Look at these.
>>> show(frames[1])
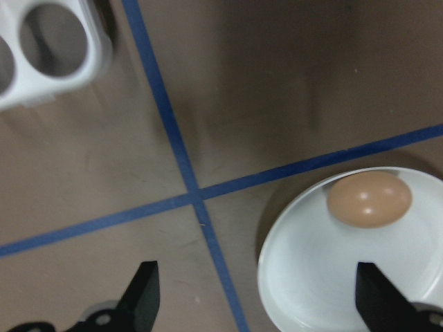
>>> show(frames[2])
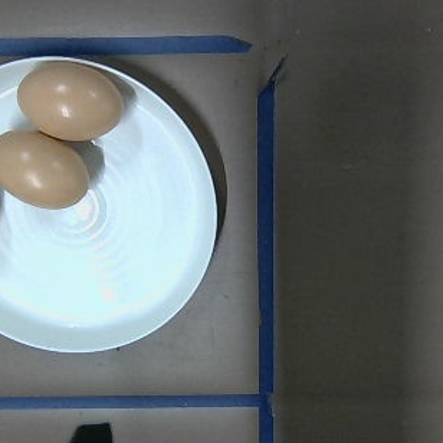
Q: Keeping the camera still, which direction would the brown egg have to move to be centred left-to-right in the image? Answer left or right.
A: Right.
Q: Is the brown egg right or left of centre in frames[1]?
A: Right.
